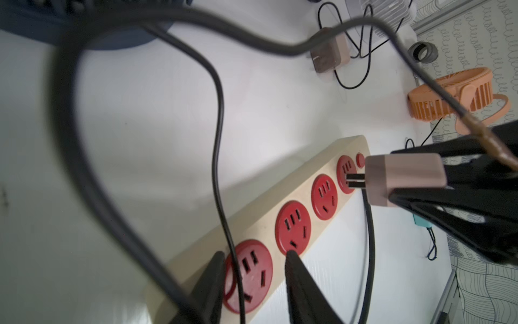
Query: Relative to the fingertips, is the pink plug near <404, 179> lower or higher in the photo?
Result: Higher
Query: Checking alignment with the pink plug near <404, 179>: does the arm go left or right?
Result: Right
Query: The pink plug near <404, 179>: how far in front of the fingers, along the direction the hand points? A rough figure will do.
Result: 5 cm
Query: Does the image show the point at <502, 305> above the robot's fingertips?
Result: No
